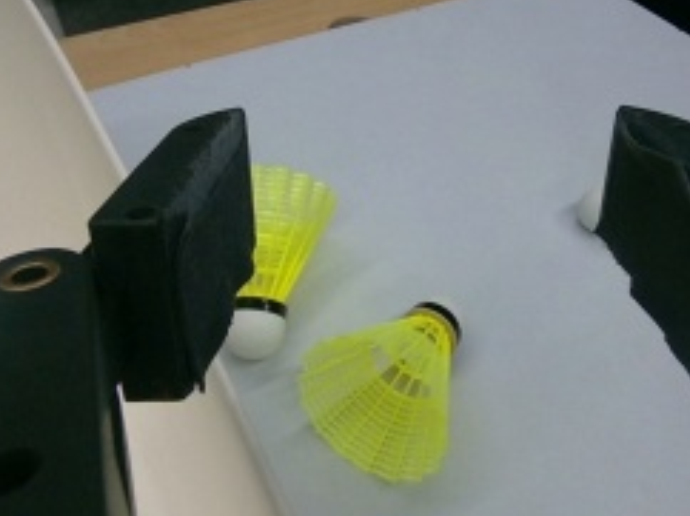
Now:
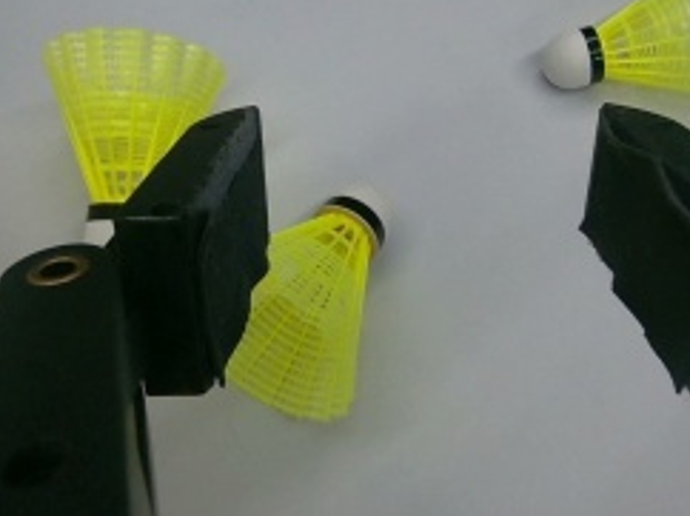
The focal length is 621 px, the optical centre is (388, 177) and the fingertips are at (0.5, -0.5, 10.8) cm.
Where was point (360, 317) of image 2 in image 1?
[445, 400]
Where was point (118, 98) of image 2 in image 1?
[264, 217]
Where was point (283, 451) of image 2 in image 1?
[380, 515]
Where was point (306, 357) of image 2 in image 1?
[398, 433]
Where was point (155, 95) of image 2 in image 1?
[290, 216]
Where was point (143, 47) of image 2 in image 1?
[286, 180]
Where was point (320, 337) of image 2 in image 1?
[410, 416]
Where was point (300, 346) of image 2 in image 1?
[393, 424]
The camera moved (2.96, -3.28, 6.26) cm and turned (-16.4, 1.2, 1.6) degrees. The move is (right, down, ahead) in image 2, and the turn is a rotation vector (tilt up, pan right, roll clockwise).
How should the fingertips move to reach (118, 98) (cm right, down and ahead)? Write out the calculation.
In image 1: (264, 217)
Lens distortion: small
With the camera's turn undone = (264, 217) rotated by (16.4, -1.2, -1.6) degrees = (246, 40)
Disparity in x = 246 − 118 = 128 px
Pixels from centre = 246 − 388 = -142 px
Depth = (focal length × move right − pixels from centre × move ahead) / disparity = (621 × 2.96 − (-142) × 6.26) / 128 = (1838.16 − (-888.92)) / 128 = 2727.08 / 128 = 21.3 cm
Right of the camera = (x − centre x) × depth / focal length = (118 − 388) × 21.3 / 621 = -9.3 cm
Down from the camera = (y − centre y) × depth / focal length = (98 − 177) × 21.3 / 621 = -2.7 cm
Offset = (right, down, depth) − fingertips = (-9.3, -2.7, 21.3) − (0.5, -0.5, 10.8) = (-9.8, -2.2, 10.5) cm
Is that point where the fingertips would close? no
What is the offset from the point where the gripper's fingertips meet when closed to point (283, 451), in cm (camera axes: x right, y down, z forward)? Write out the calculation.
In image 1: (380, 515)
Lens distortion: small
With the camera's turn undone = (380, 515) rotated by (16.4, -1.2, -1.6) degrees = (375, 311)
Disparity in y = 311 − 451 = -140 px
Pixels from centre = 311 − 177 = 134 px
Depth = (focal length × move down − pixels from centre × move ahead) / disparity = (621 × (-3.28) − 134 × 6.26) / (-140) = (-2036.88 − 838.84) / (-140) = -2875.72 / (-140) = 20.5 cm
Right of the camera = (x − centre x) × depth / focal length = (283 − 388) × 20.5 / 621 = -3.5 cm
Down from the camera = (y − centre y) × depth / focal length = (451 − 177) × 20.5 / 621 = 9.0 cm
Offset = (right, down, depth) − fingertips = (-3.5, 9.0, 20.5) − (0.5, -0.5, 10.8) = (-4.0, 9.5, 9.7) cm
Is that point where the fingertips would close? no
